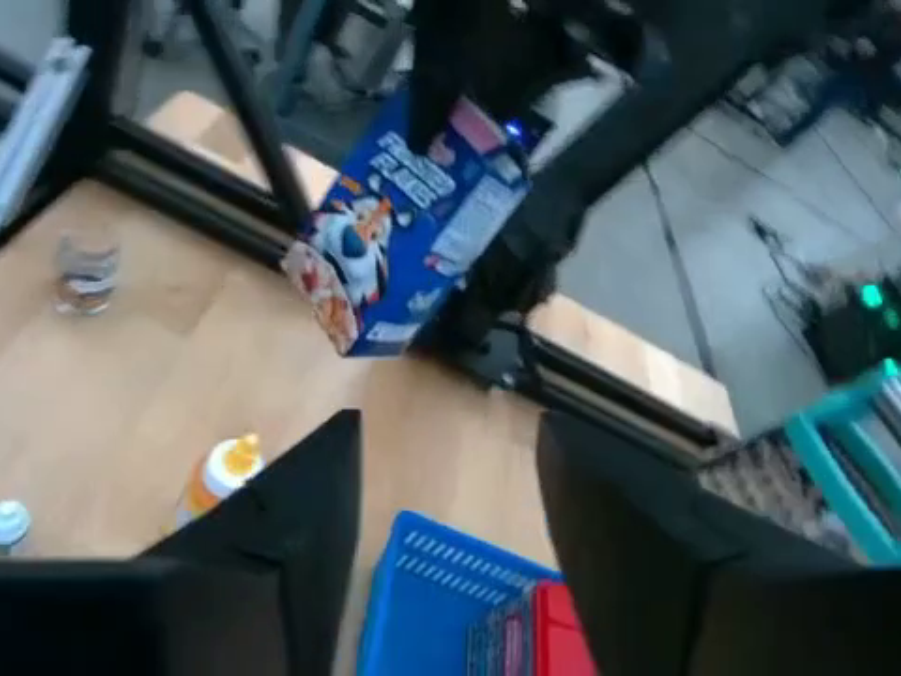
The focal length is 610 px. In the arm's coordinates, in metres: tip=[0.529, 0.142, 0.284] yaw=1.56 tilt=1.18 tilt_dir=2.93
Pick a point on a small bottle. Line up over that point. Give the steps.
Small bottle: at (233, 462)
Where the gripper would land: below the picture
Gap right in the picture ≈ -0.012 m
Gap up in the picture ≈ 0.103 m
Picture right, in the arm's axes = (cos(yaw), sin(yaw)) = (cos(1.56), sin(1.56)) = (0.011, 1.000)
Picture up, in the arm's axes = (-sin(yaw), cos(yaw)) = (-1.000, 0.011)
Move = gap right × picture right + gap up × picture up = -0.012 × (0.011, 1.000) + 0.103 × (-1.000, 0.011) = (-0.103, -0.011) m
Goal = tip + move = (0.529, 0.142) + (-0.103, -0.011) = (0.426, 0.131) m
Length of the move = √((-0.103)² + (-0.011)²) = 0.104 m
Lined up before the move (within 0.02 m)? 0.104 ≥ 0.02, so no
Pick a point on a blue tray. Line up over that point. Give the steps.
Blue tray: at (445, 575)
Where the gripper would land: below the picture
Gap right in the picture ≈ 0.155 m
Gap up in the picture ≈ 0.111 m
Picture right, in the arm's axes = (cos(yaw), sin(yaw)) = (cos(1.56), sin(1.56)) = (0.011, 1.000)
Picture up, in the arm's axes = (-sin(yaw), cos(yaw)) = (-1.000, 0.011)
Move = gap right × picture right + gap up × picture up = 0.155 × (0.011, 1.000) + 0.111 × (-1.000, 0.011) = (-0.109, 0.156) m
Goal = tip + move = (0.529, 0.142) + (-0.109, 0.156) = (0.420, 0.298) m
Length of the move = √((-0.109)² + 0.156²) = 0.190 m
Lined up before the move (within 0.02 m)? 0.190 ≥ 0.02, so no
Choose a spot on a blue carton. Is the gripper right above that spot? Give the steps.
Blue carton: at (398, 231)
Where the gripper would land: below the picture
Gap right in the picture ≈ 0.025 m
Gap up in the picture ≈ 0.177 m
Picture right, in the arm's axes = (cos(yaw), sin(yaw)) = (cos(1.56), sin(1.56)) = (0.011, 1.000)
Picture up, in the arm's axes = (-sin(yaw), cos(yaw)) = (-1.000, 0.011)
Move = gap right × picture right + gap up × picture up = 0.025 × (0.011, 1.000) + 0.177 × (-1.000, 0.011) = (-0.177, 0.027) m
Goal = tip + move = (0.529, 0.142) + (-0.177, 0.027) = (0.352, 0.169) m
Length of the move = √((-0.177)² + 0.027²) = 0.179 m
Lined up (within 0.02 m)? 0.179 ≥ 0.02, so no
